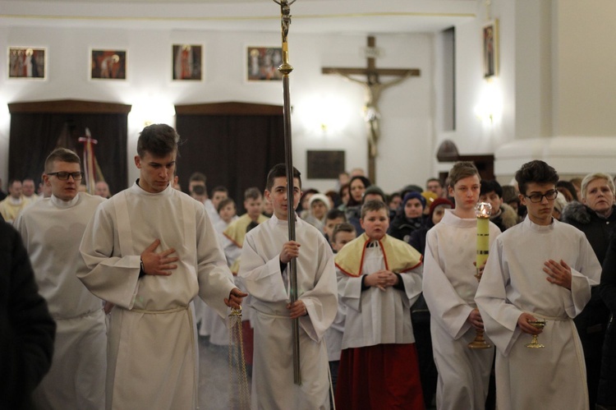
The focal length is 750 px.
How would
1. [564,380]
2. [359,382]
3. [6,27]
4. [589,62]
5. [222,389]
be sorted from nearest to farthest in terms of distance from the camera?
[564,380]
[359,382]
[222,389]
[589,62]
[6,27]

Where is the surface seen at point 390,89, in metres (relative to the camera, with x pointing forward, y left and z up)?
(18.20, -1.99, 2.80)

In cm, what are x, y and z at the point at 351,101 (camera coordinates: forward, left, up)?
(1817, -104, 249)

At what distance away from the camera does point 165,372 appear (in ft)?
14.4

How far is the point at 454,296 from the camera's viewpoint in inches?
212

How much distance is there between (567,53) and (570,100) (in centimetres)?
75

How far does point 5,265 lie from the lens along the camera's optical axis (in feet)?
9.13

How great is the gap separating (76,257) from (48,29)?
45.1 ft

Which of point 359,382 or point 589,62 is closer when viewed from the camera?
point 359,382

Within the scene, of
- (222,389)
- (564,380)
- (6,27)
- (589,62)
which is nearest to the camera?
(564,380)

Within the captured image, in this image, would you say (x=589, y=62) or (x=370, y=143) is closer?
(x=589, y=62)

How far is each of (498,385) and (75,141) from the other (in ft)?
47.1

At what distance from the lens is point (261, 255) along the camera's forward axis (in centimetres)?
536

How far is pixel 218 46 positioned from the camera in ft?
58.2

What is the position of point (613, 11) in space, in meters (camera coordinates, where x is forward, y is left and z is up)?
(12.03, -4.88, 3.09)

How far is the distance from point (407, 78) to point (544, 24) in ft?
19.9

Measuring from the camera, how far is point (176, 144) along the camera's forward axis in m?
4.44

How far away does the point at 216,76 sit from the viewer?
58.2 ft

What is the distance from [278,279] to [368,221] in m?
1.26

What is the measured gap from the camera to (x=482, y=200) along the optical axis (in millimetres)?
6496

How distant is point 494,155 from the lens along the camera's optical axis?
46.3 feet

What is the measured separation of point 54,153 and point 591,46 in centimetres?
953

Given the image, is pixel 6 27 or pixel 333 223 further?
pixel 6 27
